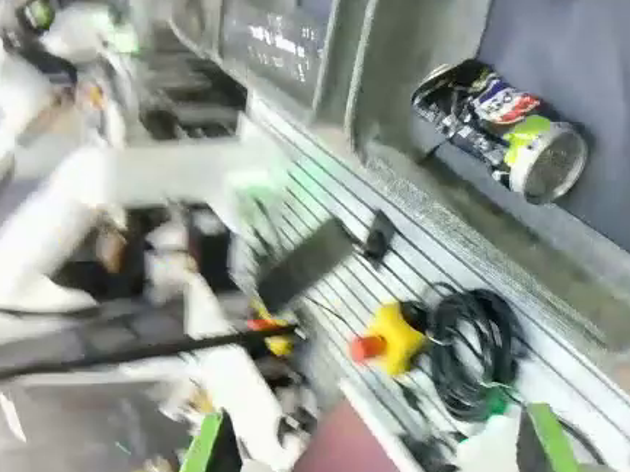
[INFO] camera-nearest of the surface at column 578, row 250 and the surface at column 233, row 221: the surface at column 578, row 250
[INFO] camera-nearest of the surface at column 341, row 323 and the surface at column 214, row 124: the surface at column 341, row 323
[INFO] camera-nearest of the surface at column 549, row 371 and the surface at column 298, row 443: the surface at column 549, row 371
